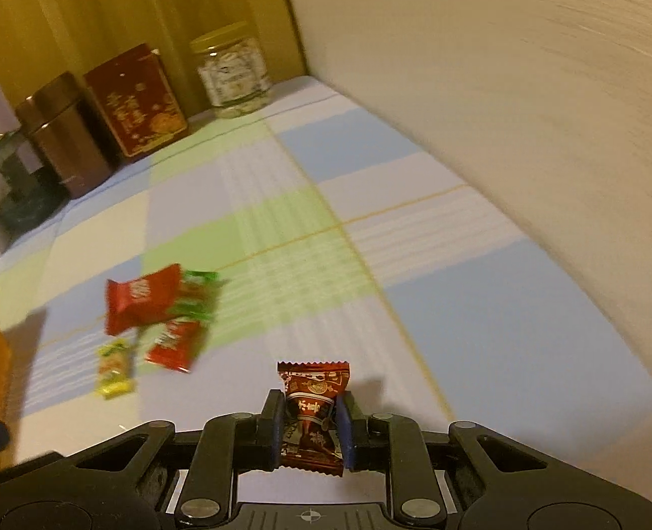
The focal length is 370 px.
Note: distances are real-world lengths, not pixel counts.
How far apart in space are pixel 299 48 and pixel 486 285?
55.5cm

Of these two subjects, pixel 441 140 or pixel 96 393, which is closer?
pixel 96 393

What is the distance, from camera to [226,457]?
0.227ft

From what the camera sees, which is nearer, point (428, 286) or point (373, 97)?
point (428, 286)

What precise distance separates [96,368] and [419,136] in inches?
14.31

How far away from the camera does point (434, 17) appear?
0.241m

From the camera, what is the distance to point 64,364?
0.834ft

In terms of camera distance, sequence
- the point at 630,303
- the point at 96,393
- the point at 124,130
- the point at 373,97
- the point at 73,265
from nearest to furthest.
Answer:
1. the point at 630,303
2. the point at 96,393
3. the point at 73,265
4. the point at 373,97
5. the point at 124,130

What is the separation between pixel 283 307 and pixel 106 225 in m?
0.295

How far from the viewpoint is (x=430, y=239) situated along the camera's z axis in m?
0.265

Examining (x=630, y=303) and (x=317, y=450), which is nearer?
(x=317, y=450)

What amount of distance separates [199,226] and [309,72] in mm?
429

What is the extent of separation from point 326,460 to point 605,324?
18.6cm

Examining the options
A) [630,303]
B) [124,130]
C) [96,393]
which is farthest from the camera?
[124,130]

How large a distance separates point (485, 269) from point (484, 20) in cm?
17.0

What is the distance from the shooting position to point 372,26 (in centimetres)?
34.0

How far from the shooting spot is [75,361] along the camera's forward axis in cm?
25.4

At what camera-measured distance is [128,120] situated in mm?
473

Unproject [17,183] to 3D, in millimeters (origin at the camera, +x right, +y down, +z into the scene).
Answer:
(-477, -146, 435)

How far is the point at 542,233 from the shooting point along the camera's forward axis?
0.236 m

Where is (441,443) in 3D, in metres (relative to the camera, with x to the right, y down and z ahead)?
(0.029, 0.043, 0.081)

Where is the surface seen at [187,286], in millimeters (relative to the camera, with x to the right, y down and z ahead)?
(-99, 14, 259)

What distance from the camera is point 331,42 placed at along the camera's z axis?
1.522ft
